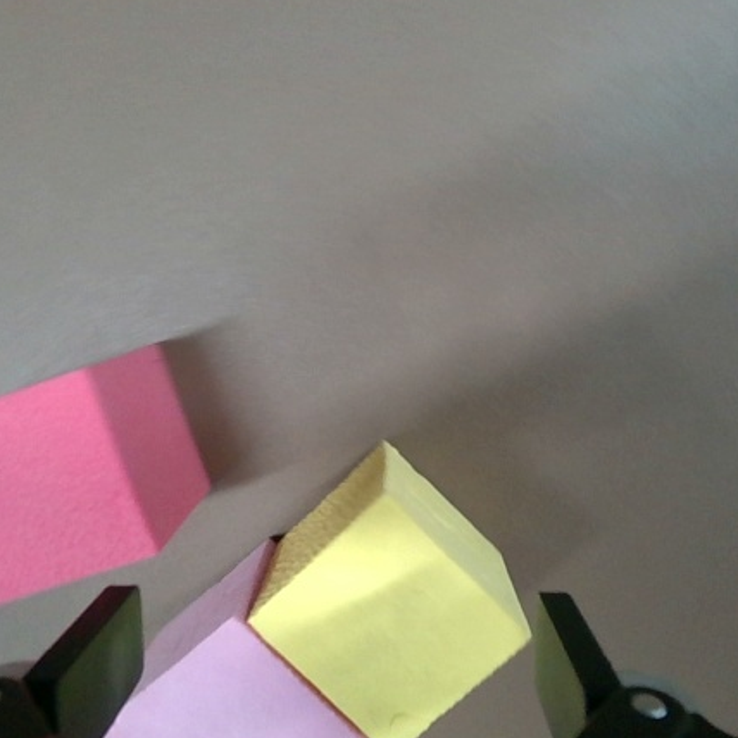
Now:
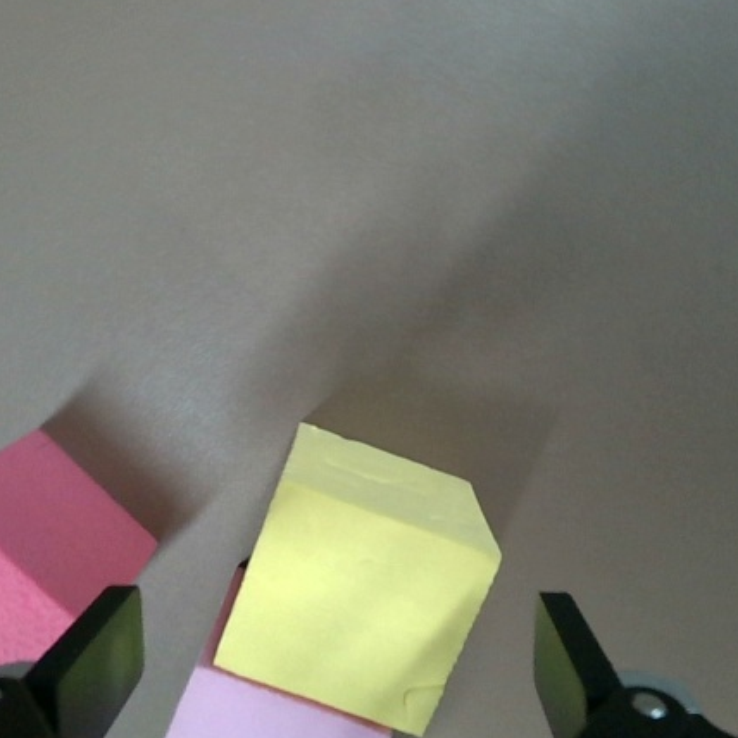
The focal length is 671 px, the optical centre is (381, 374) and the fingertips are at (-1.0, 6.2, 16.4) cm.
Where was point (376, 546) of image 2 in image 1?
[434, 583]
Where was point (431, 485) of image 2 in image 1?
[477, 544]
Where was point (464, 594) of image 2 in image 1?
[486, 653]
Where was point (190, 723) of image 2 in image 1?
[201, 664]
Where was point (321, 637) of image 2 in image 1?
[349, 636]
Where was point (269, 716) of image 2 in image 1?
[272, 685]
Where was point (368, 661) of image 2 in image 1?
[378, 673]
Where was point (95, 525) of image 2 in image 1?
[175, 450]
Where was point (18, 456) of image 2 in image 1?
[138, 362]
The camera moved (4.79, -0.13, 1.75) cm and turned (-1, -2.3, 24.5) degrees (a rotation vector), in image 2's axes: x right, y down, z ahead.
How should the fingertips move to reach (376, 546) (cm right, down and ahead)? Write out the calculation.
Match in image 1: (434, 583)
Lens distortion: small
Corrected for the turn = (434, 583) rotated by (1, 2.3, -24.5) degrees = (540, 525)
Shift in x = 540 - 376 = 164 px
Pixels from centre = 540 - 381 = 159 px
Depth = (focal length * move right - pixels from centre * move ahead) / shift = (671 * 4.79 - 159 * 1.75) / 164 = (3214.09 - 278.25) / 164 = 2935.84 / 164 = 17.9 cm
Right of the camera = (x - centre x) * depth / focal length = (376 - 381) * 17.9 / 671 = -0.1 cm
Down from the camera = (y - centre y) * depth / focal length = (546 - 374) * 17.9 / 671 = 4.6 cm
From the fingertips = (right, down, depth) - fingertips = (-0.1, 4.6, 17.9) - (-1.0, 6.2, 16.4) = (0.9, -1.6, 1.5) cm
Would closing now pinch that exact spot? no
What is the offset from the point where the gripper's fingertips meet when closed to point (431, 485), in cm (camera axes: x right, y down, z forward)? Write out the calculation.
Match in image 1: (477, 544)
Lens distortion: small
Corrected for the turn = (477, 544) rotated by (1, 2.3, -24.5) degrees = (563, 472)
Shift in x = 563 - 431 = 132 px
Pixels from centre = 563 - 381 = 182 px
Depth = (focal length * move right - pixels from centre * move ahead) / shift = (671 * 4.79 - 182 * 1.75) / 132 = (3214.09 - 318.5) / 132 = 2895.59 / 132 = 21.9 cm
Right of the camera = (x - centre x) * depth / focal length = (431 - 381) * 21.9 / 671 = 1.6 cm
Down from the camera = (y - centre y) * depth / focal length = (485 - 374) * 21.9 / 671 = 3.6 cm
From the fingertips = (right, down, depth) - fingertips = (1.6, 3.6, 21.9) - (-1.0, 6.2, 16.4) = (2.6, -2.6, 5.5) cm
Would closing now pinch that exact spot? no
